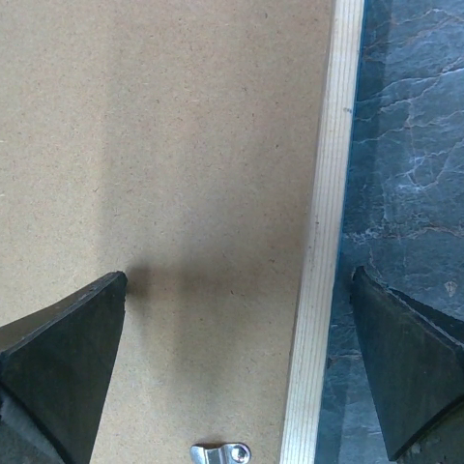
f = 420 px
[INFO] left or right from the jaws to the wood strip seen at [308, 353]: right
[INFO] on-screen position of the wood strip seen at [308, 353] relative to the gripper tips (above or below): below
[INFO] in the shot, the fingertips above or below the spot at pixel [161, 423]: above
